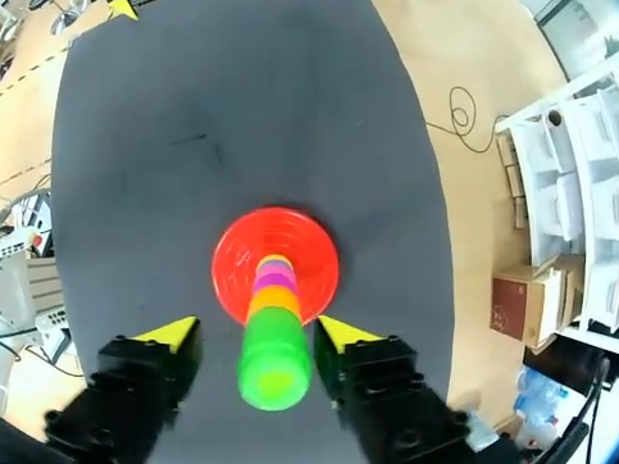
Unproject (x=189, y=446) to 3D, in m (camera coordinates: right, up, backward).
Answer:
(-0.205, -0.413, -0.354)

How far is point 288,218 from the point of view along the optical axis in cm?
35.5

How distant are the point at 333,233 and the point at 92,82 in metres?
0.530

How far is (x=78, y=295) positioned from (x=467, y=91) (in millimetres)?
1787

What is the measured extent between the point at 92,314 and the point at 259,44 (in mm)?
547

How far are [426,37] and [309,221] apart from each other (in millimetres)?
1528

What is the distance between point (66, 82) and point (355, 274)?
68.1cm

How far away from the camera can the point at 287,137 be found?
1.227 feet

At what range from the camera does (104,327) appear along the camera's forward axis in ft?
1.120

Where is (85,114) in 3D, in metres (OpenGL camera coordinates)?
(-0.403, 0.219, -0.335)

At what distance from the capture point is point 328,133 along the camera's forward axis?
380 millimetres

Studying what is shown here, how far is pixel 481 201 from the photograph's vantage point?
119.3 cm

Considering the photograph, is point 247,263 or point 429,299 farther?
point 429,299

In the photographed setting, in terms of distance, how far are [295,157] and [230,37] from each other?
0.826ft

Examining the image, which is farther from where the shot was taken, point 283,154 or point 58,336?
point 58,336

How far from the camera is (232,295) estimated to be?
0.350 metres

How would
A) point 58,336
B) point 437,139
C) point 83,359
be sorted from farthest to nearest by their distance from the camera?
point 437,139, point 58,336, point 83,359

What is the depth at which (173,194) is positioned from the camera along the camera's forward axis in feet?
1.171

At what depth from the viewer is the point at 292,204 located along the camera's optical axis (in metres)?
0.374

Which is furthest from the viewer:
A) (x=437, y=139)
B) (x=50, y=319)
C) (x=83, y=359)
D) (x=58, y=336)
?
(x=437, y=139)

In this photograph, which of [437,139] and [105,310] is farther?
[437,139]

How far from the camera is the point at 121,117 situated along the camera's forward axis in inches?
13.61

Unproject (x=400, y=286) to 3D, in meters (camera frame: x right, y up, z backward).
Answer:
(0.138, -0.081, -0.388)
